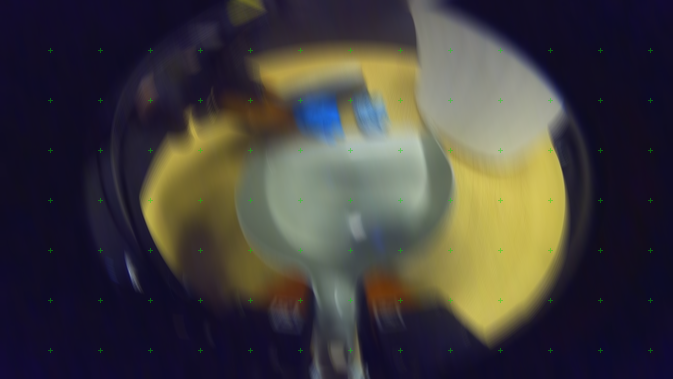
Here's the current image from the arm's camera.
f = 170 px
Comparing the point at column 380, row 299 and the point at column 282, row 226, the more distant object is the point at column 282, row 226.
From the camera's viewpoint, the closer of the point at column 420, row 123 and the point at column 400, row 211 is the point at column 400, row 211.
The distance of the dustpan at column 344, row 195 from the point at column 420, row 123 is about 0.15 metres.
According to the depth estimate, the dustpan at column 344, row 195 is 0.16 metres from the camera.
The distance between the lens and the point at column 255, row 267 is 0.16 metres.
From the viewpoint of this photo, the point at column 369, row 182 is 0.16 metres away.
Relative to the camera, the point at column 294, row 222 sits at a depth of 0.16 metres.
